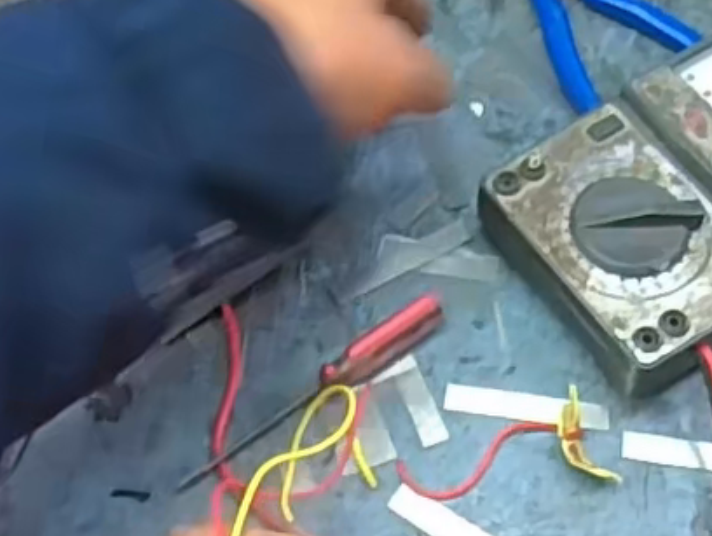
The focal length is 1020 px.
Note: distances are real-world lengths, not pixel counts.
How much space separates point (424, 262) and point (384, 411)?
0.072 meters

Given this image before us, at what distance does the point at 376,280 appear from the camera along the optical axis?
0.441 meters

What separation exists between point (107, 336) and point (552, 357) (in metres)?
0.194

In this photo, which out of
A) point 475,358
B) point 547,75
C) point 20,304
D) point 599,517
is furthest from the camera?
point 547,75

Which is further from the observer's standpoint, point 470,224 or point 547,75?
point 547,75

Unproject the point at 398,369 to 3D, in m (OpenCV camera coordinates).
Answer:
(0.018, 0.041, 0.416)

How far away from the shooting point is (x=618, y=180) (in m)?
0.412

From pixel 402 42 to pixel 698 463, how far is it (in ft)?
0.640

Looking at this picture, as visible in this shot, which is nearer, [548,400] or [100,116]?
[100,116]

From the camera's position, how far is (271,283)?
440mm

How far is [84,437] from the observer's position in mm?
409

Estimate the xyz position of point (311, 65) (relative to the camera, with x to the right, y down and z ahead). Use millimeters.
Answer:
(-13, -62, 317)

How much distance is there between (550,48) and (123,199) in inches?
11.45

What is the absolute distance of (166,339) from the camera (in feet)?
1.402

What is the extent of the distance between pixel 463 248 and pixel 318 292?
0.065 m

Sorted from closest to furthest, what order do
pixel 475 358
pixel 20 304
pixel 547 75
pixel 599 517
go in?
1. pixel 20 304
2. pixel 599 517
3. pixel 475 358
4. pixel 547 75

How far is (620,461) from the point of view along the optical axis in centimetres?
38.8

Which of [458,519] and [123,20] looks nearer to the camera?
[123,20]

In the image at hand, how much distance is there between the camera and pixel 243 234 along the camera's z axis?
31.0 cm

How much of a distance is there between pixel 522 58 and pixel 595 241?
0.477 feet

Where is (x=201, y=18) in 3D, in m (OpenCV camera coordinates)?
(-0.042, -0.068, 0.287)

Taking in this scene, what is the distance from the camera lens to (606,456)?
38.9 cm

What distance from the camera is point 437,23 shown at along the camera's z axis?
0.525m
